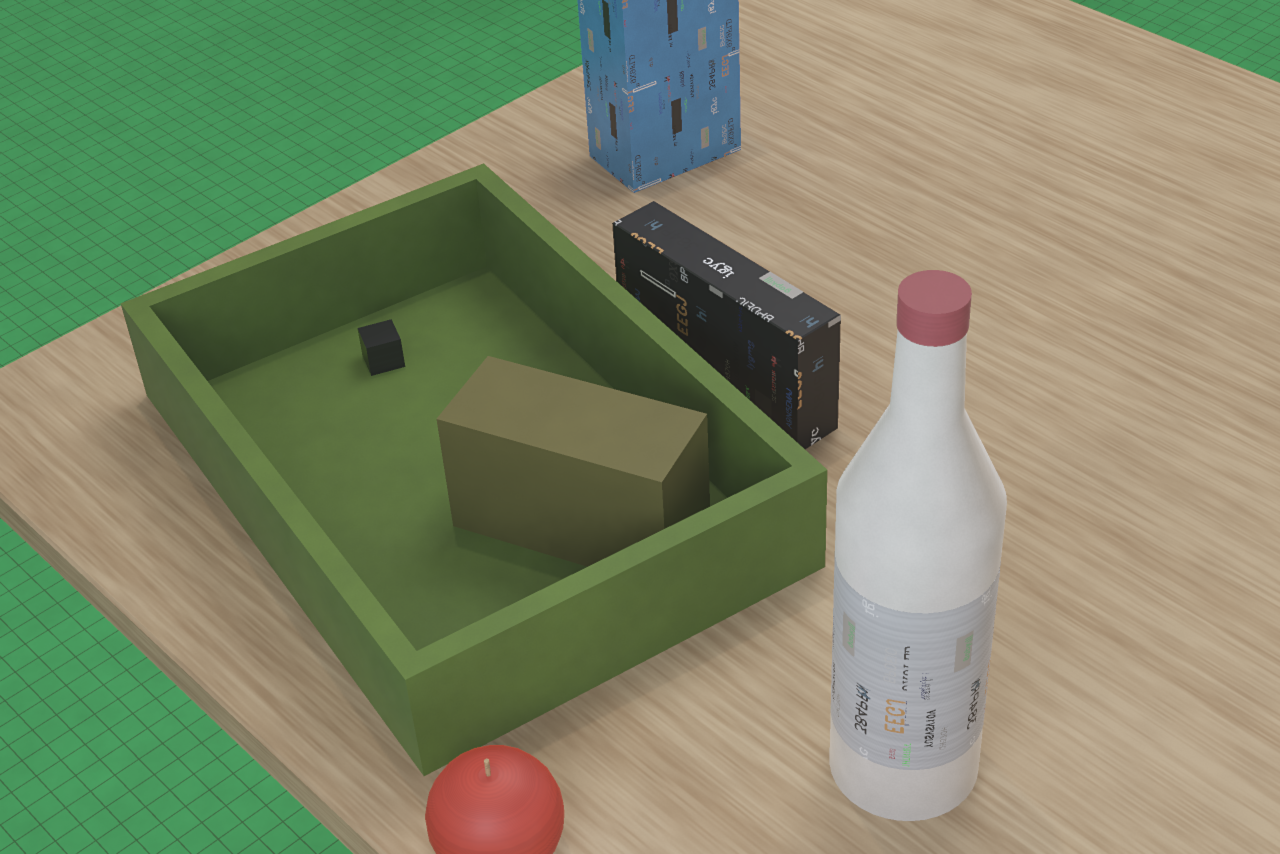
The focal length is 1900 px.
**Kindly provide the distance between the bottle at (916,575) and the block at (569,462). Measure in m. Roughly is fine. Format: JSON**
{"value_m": 0.3}

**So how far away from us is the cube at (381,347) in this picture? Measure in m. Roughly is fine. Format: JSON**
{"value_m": 1.2}

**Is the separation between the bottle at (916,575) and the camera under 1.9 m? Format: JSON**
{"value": true}

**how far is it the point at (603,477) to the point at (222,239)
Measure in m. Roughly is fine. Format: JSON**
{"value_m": 1.9}

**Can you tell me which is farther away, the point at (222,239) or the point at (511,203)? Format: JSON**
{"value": "point at (222,239)"}

